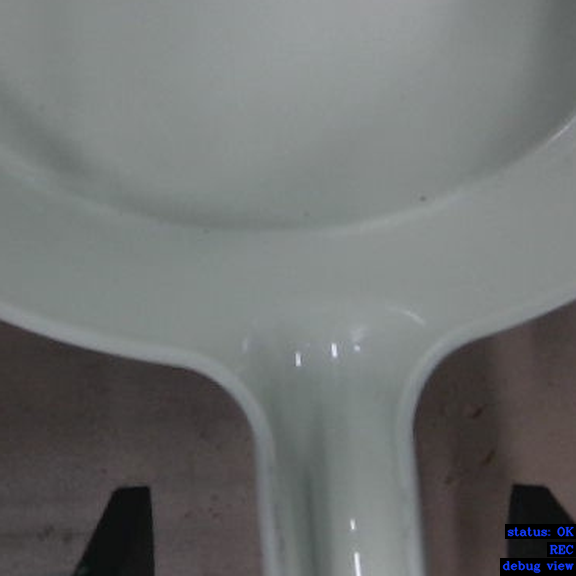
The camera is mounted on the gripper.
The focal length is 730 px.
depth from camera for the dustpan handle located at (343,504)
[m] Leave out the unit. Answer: 0.126
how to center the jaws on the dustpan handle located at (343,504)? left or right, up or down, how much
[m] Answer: 0.000 to the right, 0.018 up
